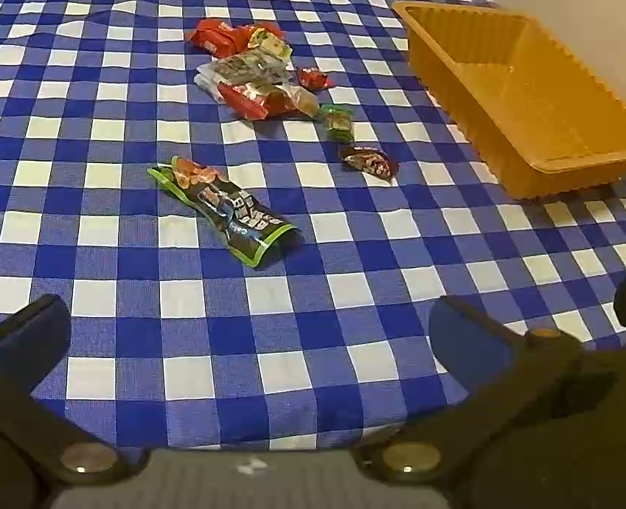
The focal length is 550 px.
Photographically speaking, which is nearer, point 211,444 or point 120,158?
point 211,444

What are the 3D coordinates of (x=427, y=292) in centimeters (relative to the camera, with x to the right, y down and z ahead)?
(8.0, 2.8, 38.0)

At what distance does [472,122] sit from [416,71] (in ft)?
0.381

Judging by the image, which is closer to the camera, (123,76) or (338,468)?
(338,468)

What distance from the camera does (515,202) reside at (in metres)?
0.462

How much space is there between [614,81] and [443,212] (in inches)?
14.14

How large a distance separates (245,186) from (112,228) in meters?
0.107

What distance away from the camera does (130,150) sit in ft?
1.356

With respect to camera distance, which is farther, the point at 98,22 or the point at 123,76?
the point at 98,22

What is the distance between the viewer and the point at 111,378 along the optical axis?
11.46 inches

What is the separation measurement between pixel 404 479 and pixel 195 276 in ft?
0.985

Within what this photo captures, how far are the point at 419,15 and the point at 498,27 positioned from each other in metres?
0.118

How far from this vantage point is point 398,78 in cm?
56.1

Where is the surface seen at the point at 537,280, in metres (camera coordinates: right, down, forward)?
(0.176, 0.025, 0.407)

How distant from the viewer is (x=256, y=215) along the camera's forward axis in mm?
378

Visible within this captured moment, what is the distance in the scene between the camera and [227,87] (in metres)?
0.442

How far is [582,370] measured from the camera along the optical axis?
86mm

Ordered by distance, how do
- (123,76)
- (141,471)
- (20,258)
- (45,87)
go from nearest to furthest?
(141,471)
(20,258)
(45,87)
(123,76)

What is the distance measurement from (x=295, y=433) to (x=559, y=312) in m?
0.222

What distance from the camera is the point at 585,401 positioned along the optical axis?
0.280ft

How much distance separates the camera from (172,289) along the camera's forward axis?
0.340 meters

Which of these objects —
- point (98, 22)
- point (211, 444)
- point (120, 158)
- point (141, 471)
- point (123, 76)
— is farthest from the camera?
point (98, 22)

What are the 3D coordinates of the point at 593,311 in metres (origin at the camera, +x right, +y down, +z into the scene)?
(0.222, 0.052, 0.395)
